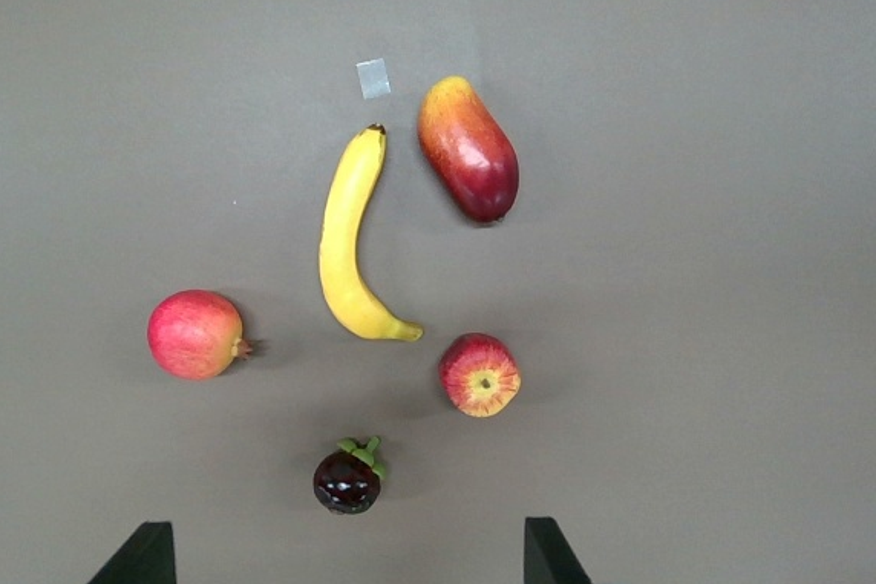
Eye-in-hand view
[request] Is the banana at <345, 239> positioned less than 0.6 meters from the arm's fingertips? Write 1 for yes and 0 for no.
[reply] 1
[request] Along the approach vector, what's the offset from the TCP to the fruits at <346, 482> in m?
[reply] About 0.351 meters, forward only.
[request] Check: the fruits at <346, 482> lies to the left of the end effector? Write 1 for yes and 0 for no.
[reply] 1
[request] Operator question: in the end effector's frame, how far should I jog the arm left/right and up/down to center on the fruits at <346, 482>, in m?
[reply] The gripper should go 0.029 meters to the left and 0.122 meters down.
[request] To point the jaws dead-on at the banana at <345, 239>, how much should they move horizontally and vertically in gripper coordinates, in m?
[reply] The alignment correction needed for the banana at <345, 239> in the tool frame is 0.029 meters to the left and 0.090 meters up.
